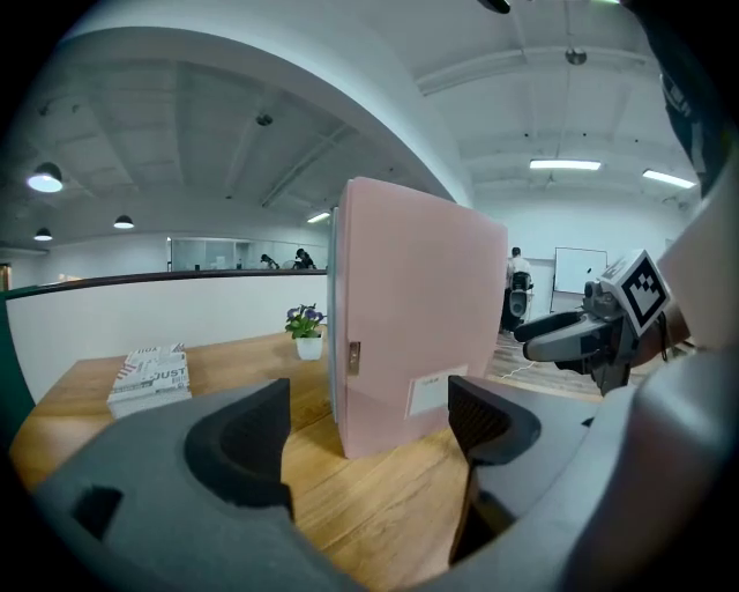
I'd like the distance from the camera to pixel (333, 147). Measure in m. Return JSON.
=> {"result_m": 2.735}
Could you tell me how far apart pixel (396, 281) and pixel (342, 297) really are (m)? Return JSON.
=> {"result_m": 0.051}
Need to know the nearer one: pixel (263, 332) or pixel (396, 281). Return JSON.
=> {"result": "pixel (396, 281)"}
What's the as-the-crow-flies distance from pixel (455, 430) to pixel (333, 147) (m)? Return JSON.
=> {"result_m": 3.994}
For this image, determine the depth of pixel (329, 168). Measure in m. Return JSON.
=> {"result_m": 3.468}
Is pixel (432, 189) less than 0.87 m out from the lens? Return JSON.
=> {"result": false}
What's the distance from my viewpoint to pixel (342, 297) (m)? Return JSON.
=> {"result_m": 0.156}
